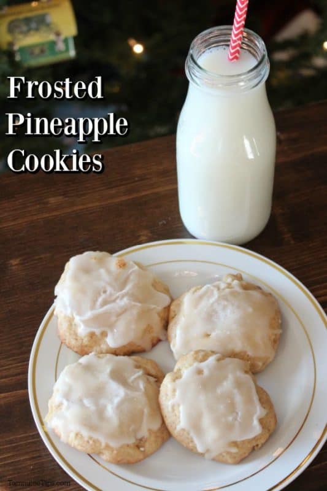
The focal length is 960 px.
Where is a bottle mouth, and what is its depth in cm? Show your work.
Location: (227, 80)
Endpoints: (186, 57), (269, 63)
Size in the image = √((269 − 186)² + (63 − 57)²) = 83 px
Actual size ≈ 5.1 cm
Distance = focal length × actual size ÷ size in the image = 960 × 5.1 ÷ 83 = 59.0 cm
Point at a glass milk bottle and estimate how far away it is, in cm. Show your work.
Location: (226, 140)
Endpoints: (224, 241), (226, 26)
Size in the image = √((226 − 224)² + (241 − 26)²) = 215 px
Actual size ≈ 13.9 cm
Distance = focal length × actual size ÷ size in the image = 960 × 13.9 ÷ 215 = 62.1 cm
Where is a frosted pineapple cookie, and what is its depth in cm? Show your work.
Location: (109, 407)
Endpoints: (54, 390), (164, 425)
Size in the image = √((164 − 54)² + (425 − 390)²) = 115 px
Actual size ≈ 6.9 cm
Distance = focal length × actual size ÷ size in the image = 960 × 6.9 ÷ 115 = 57.6 cm
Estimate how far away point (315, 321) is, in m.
0.62
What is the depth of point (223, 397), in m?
0.56
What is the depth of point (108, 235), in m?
0.70
